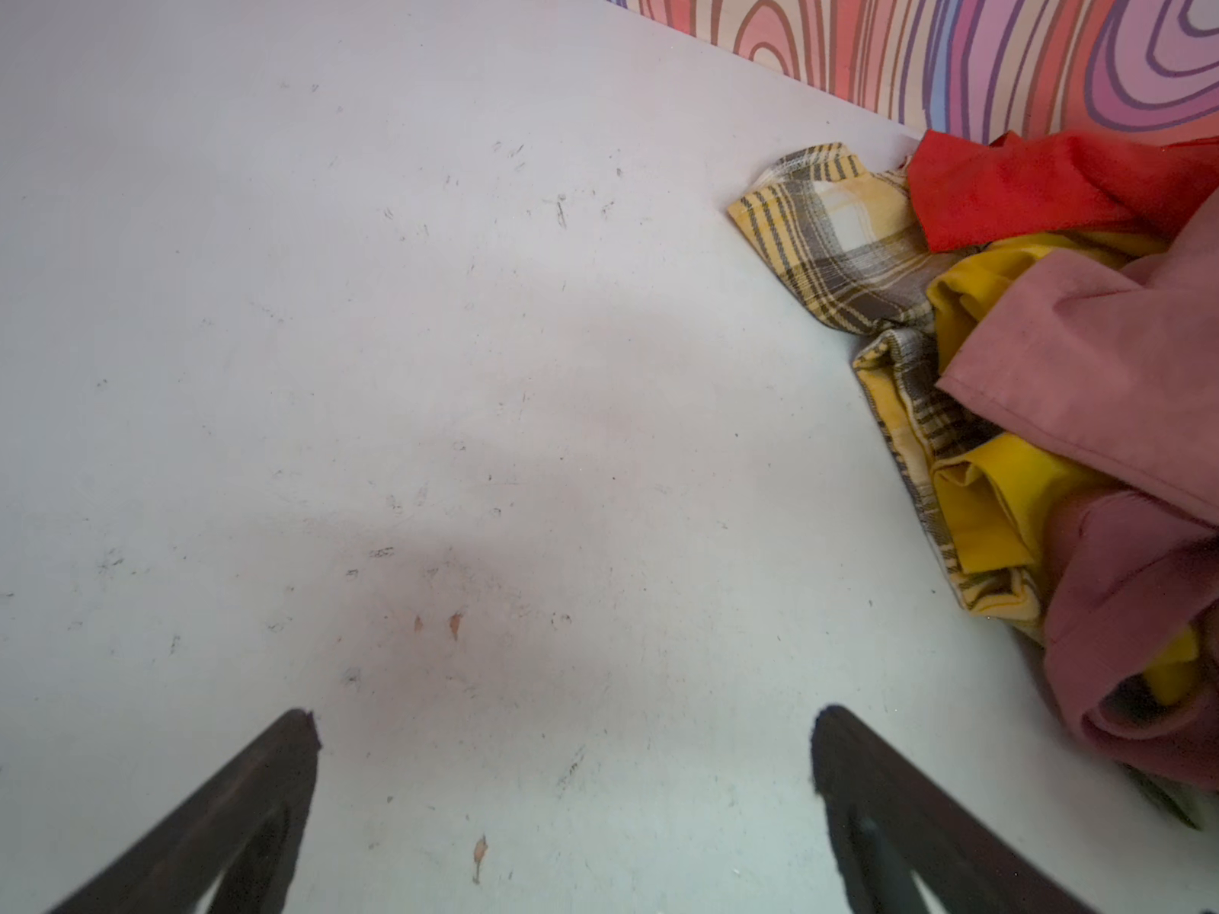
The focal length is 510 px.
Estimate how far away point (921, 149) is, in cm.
35.1
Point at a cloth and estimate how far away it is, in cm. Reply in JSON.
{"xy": [1057, 182], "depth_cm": 26.0}
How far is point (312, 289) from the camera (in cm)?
21.5
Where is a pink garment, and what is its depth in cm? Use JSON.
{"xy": [1149, 569], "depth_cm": 20.9}
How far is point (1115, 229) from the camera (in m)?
0.26
